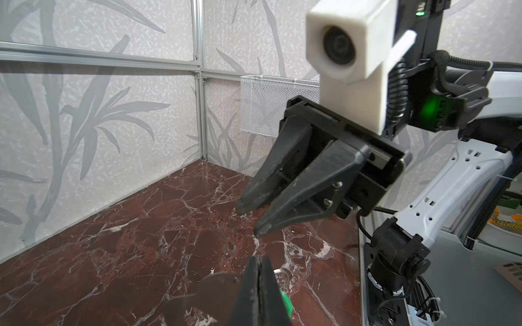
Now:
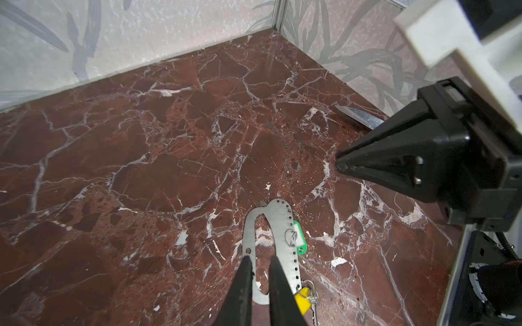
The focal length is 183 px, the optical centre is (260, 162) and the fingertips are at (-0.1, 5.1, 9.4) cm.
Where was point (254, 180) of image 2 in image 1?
[200, 270]
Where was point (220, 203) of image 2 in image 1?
[172, 301]
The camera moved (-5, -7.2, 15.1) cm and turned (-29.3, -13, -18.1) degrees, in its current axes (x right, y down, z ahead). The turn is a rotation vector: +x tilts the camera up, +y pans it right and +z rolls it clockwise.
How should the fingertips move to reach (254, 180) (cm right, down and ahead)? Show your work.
Same point in image 1: (200, 270)
Lens distortion: small, but non-square pixels can throw off triangulation
Depth by eye ≈ 33.6 cm
Right of the camera ≈ -1.1 cm
Down from the camera ≈ 3.1 cm
From the fingertips = (right, down, depth) - fingertips = (-1.1, 3.1, 33.6) - (-0.1, 5.1, 9.4) = (-1.0, -2.0, 24.2) cm
Between the fingers? no
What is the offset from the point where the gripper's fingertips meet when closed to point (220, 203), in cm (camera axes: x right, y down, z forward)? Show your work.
Same point in image 1: (172, 301)
Lens distortion: small, but non-square pixels can throw off triangulation
Depth by eye ≈ 30.4 cm
Right of the camera ≈ -6.6 cm
Down from the camera ≈ 6.5 cm
From the fingertips = (right, down, depth) - fingertips = (-6.6, 6.5, 30.4) - (-0.1, 5.1, 9.4) = (-6.5, 1.4, 21.0) cm
Between the fingers? no
